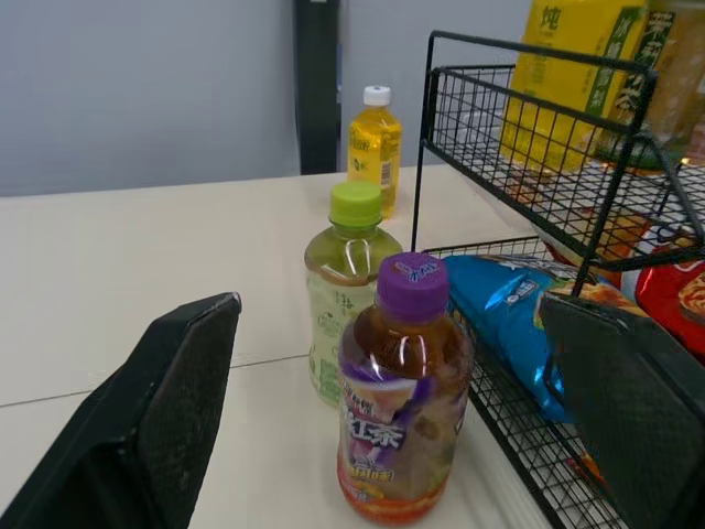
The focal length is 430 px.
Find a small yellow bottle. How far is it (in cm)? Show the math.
Position in the image: (376, 129)
Opposite edges: (348, 150), (400, 152)
Apparent size = √((400 - 348)² + (152 - 150)²) = 52 px
Physical size ≈ 6.3 cm
Depth = focal length × physical size / apparent size = 430 × 6.3 / 52 = 52.1 cm
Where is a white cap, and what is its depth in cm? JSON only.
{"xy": [378, 96], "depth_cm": 49.2}
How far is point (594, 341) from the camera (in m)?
0.08
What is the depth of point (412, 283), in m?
0.18
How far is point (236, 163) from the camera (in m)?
0.81
